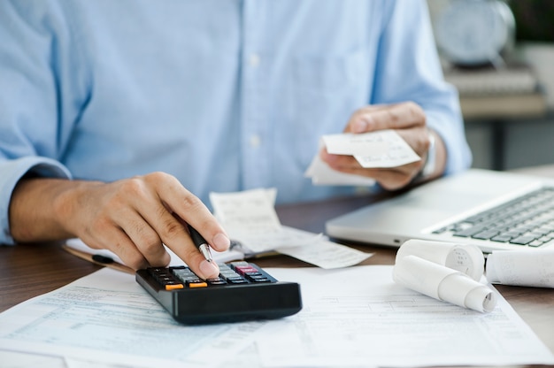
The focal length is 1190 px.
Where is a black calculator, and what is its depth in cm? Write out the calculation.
Location: (221, 293)
Edges: (136, 280), (301, 300)
Span in the image = √((301 − 136)² + (300 − 280)²) = 166 px
Actual span ≈ 12.1 cm
Depth = focal length × actual span ÷ span in the image = 1190 × 12.1 ÷ 166 = 86.7 cm
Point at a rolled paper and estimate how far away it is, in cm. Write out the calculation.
Location: (443, 283)
Edges: (395, 265), (496, 303)
Span in the image = √((496 − 395)² + (303 − 265)²) = 108 px
Actual span ≈ 8.2 cm
Depth = focal length × actual span ÷ span in the image = 1190 × 8.2 ÷ 108 = 90.4 cm
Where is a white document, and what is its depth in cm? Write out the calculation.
Location: (363, 154)
Edges: (304, 172), (409, 145)
Span in the image = √((409 − 304)² + (172 − 145)²) = 108 px
Actual span ≈ 10.3 cm
Depth = focal length × actual span ÷ span in the image = 1190 × 10.3 ÷ 108 = 113.5 cm
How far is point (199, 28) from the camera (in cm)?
135.1
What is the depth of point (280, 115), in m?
1.427
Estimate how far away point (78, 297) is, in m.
0.937
